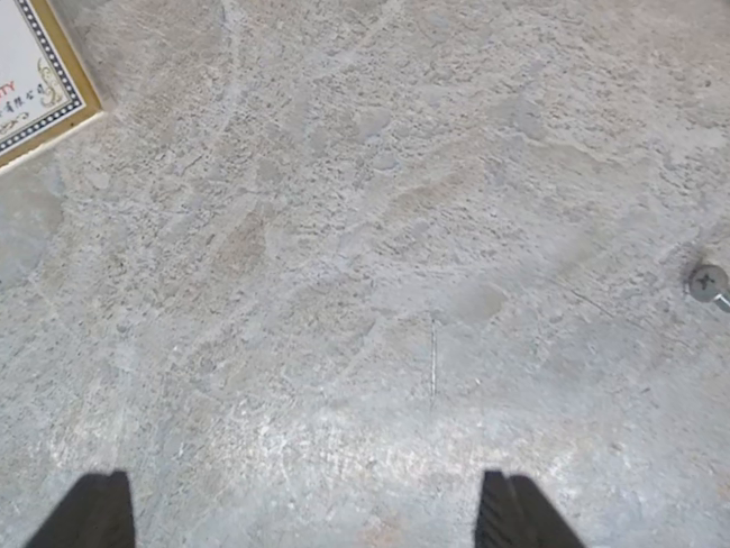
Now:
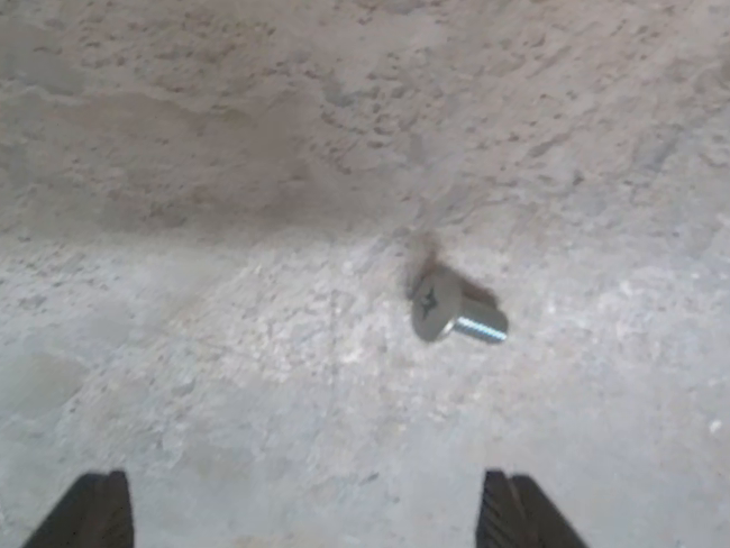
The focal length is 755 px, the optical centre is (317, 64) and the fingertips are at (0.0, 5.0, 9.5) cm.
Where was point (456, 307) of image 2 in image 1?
[721, 285]
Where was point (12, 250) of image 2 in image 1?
[485, 221]
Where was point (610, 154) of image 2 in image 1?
out of view
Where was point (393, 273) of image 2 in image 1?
[679, 267]
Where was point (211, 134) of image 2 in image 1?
[603, 173]
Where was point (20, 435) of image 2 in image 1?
[459, 334]
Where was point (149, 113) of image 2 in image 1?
[575, 157]
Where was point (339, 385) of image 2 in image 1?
[639, 329]
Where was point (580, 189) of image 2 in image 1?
out of view
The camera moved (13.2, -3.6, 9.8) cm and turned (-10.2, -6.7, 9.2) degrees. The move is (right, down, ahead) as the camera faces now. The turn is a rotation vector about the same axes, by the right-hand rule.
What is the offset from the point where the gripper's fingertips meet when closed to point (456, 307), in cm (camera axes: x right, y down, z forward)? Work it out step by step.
In image 1: (721, 285)
Lens distortion: small
Without the rotation = (721, 285) rotated by (10.2, 6.7, -9.2) degrees = (850, 80)
Shift in x = 850 - 456 = 394 px
Pixels from centre = 850 - 317 = 533 px
Depth = (focal length * move right - pixels from centre * move ahead) / shift = (755 * 13.2 - 533 * 9.8) / 394 = (9966 - 5223.4) / 394 = 4742.6 / 394 = 12.0 cm
Right of the camera: about 2.2 cm
Down from the camera: about 3.6 cm
From the fingertips = (right, down, depth) - fingertips = (2.2, 3.6, 12.0) - (0.0, 5.0, 9.5) = (2.2, -1.4, 2.5) cm
Would the fingertips close on that exact spot? no
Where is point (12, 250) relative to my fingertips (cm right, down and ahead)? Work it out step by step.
In image 1: (485, 221)
Lens distortion: small
Without the rotation = (485, 221) rotated by (10.2, 6.7, -9.2) degrees = (589, 52)
Shift in x = 589 - 12 = 577 px
Pixels from centre = 589 - 317 = 272 px
Depth = (focal length * move right - pixels from centre * move ahead) / shift = (755 * 13.2 - 272 * 9.8) / 577 = (9966 - 2665.6) / 577 = 7300.4 / 577 = 12.7 cm
Right of the camera: about -5.1 cm
Down from the camera: about 2.9 cm
From the fingertips = (right, down, depth) - fingertips = (-5.1, 2.9, 12.7) - (0.0, 5.0, 9.5) = (-5.1, -2.1, 3.2) cm
Would the fingertips close on that exact spot? no
